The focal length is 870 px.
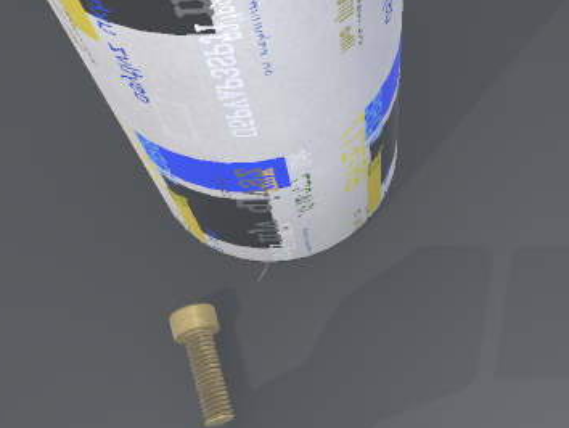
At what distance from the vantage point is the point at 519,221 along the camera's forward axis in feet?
0.61

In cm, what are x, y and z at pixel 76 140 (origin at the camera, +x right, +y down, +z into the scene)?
(-4.7, -1.7, 20.4)

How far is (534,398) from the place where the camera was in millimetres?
171

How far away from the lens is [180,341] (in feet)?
0.59

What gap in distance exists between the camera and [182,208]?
0.557ft

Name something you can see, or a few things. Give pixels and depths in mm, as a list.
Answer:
- can (227, 10): 102 mm

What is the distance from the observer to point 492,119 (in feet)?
0.64

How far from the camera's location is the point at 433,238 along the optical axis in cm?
18.6

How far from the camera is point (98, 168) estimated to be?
0.20 metres

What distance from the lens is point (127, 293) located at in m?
0.19
